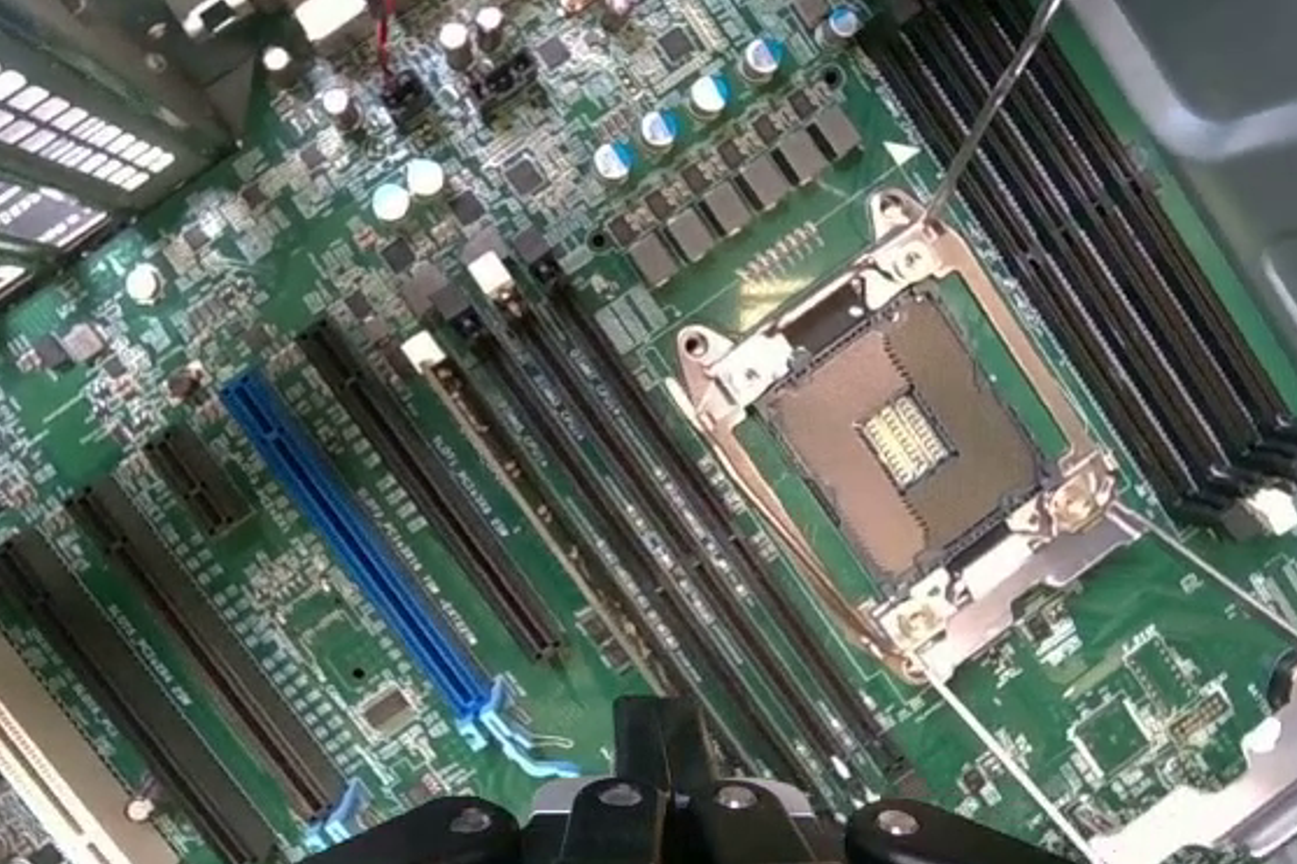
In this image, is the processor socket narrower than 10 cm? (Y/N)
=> Y.
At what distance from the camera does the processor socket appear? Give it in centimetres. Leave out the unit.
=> 21.8
